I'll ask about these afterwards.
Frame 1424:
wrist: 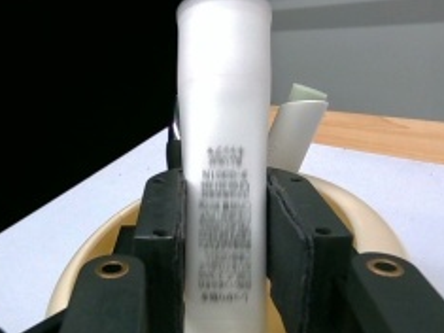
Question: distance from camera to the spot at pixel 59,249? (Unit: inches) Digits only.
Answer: 12

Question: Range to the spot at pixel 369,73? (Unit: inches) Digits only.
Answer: 55

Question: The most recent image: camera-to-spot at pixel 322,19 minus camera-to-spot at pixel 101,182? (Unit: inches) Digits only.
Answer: 40

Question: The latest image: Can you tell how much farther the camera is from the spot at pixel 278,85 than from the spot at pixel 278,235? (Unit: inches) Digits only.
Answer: 62

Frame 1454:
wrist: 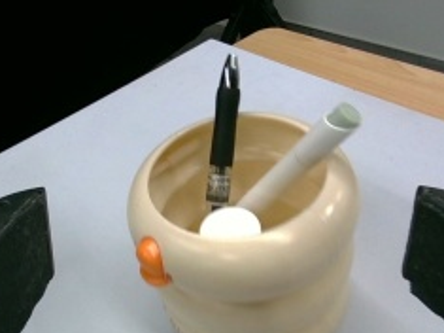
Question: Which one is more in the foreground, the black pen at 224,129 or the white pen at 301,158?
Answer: white pen

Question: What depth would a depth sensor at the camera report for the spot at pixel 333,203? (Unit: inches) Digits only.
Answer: 6

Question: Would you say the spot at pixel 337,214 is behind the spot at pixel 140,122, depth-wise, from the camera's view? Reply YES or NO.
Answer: NO

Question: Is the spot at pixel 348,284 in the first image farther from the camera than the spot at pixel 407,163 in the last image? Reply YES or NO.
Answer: NO

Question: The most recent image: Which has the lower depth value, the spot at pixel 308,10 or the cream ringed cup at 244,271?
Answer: cream ringed cup at 244,271

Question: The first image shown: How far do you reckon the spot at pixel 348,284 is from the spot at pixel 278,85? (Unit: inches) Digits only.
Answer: 64

